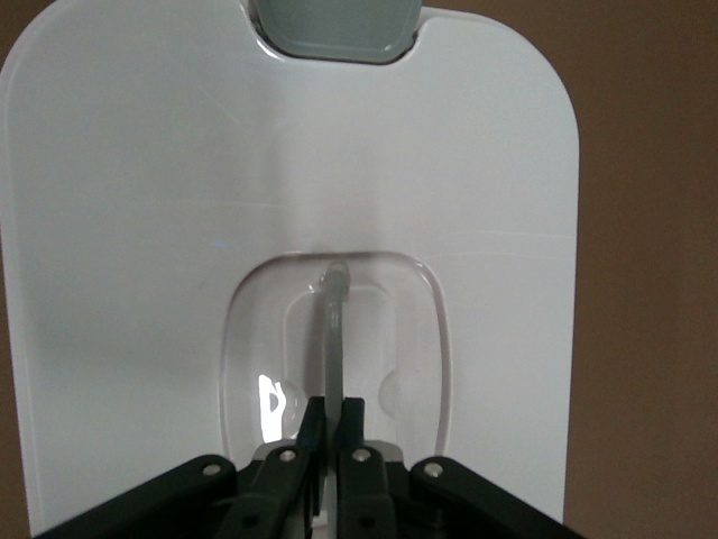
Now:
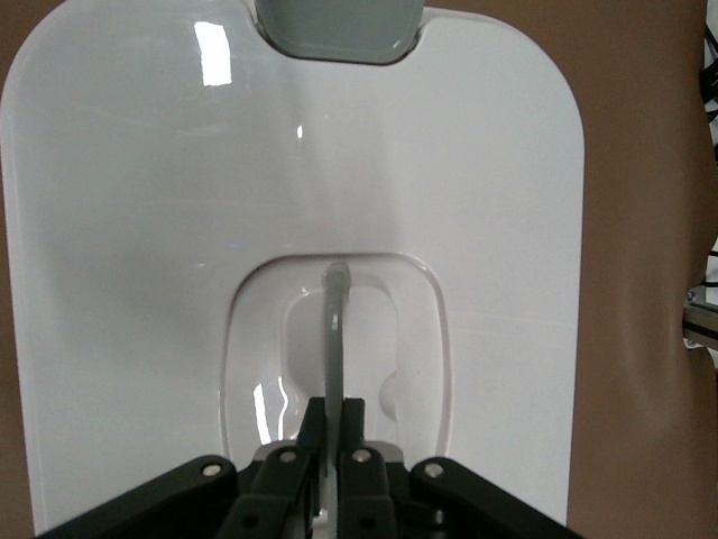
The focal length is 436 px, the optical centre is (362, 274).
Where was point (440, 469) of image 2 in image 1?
on the gripper
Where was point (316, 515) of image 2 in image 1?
moved
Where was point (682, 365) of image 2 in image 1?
out of view
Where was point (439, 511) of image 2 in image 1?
on the gripper
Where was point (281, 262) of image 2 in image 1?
moved
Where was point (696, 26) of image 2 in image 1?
out of view
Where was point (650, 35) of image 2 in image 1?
out of view
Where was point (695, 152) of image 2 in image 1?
out of view
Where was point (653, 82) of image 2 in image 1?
out of view
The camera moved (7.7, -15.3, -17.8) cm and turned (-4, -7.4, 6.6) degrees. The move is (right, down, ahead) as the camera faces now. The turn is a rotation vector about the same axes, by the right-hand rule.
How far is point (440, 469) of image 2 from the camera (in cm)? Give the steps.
Same point in image 1: it moves with the camera, so can't triangulate
Depth by eye: about 10.9 cm
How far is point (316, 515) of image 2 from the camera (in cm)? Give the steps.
Same point in image 1: it moved, so can't triangulate
Depth by eye: about 13.0 cm
